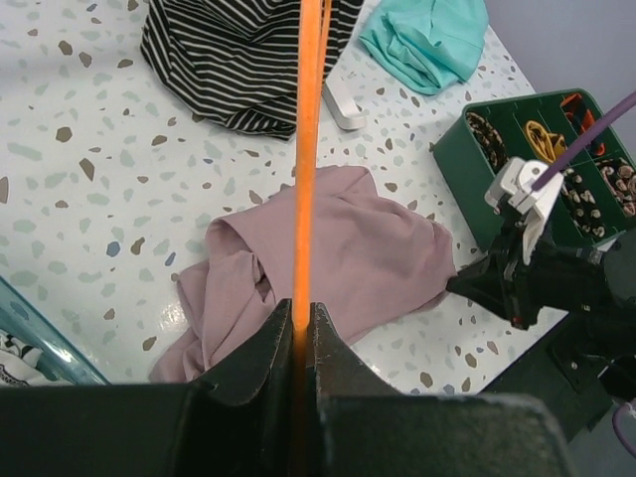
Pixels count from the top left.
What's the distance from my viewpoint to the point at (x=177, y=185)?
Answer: 41.8 cm
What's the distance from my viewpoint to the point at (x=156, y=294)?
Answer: 37.3 cm
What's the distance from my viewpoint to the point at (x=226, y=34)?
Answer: 41.7 cm
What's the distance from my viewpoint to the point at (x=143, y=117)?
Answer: 43.0 cm
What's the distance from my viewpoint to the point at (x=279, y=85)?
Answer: 41.9 cm
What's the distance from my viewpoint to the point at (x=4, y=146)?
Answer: 37.0 cm
